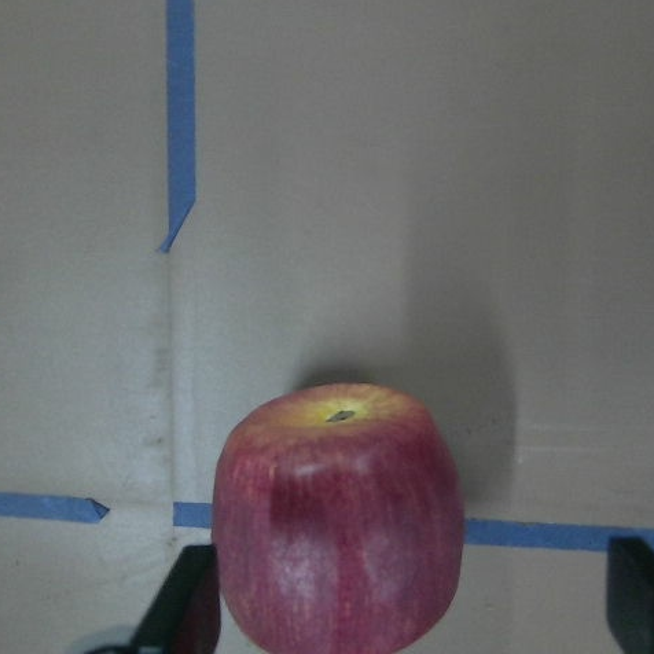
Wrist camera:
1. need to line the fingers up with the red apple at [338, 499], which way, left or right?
Confirmed: left.
